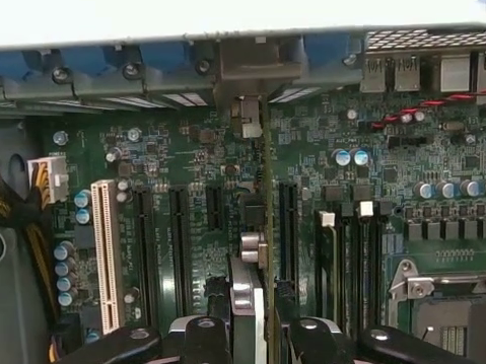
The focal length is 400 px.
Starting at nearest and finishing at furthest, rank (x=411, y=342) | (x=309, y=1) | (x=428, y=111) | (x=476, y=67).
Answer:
(x=309, y=1)
(x=411, y=342)
(x=476, y=67)
(x=428, y=111)

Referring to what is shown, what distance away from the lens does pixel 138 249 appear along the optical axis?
0.225 meters

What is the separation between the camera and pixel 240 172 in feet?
0.736

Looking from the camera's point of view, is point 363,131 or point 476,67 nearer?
point 476,67

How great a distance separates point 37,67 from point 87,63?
0.016 m

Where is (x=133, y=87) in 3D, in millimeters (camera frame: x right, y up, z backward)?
(-31, 27, -111)

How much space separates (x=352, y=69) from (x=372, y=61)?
0.099m

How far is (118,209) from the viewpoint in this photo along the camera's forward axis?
8.78 inches

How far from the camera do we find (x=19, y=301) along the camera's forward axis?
20.3 cm

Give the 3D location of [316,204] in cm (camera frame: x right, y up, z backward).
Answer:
(4.1, -1.2, -22.8)

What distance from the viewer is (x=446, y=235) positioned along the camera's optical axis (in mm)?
226

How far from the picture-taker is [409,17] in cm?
7.1

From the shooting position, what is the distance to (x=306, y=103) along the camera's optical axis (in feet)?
0.724

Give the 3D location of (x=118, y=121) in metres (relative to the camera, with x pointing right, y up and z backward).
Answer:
(-0.069, 0.034, -0.218)

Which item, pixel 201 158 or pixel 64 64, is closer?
pixel 64 64

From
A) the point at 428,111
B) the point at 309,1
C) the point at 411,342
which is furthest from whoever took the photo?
the point at 428,111

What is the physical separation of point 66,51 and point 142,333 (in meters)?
0.072

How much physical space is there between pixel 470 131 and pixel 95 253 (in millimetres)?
223

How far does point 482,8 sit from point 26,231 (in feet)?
0.696

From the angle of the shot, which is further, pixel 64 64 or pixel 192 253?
pixel 192 253

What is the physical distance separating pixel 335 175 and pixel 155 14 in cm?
17.3

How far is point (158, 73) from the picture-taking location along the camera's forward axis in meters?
0.110

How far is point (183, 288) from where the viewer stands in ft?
0.758
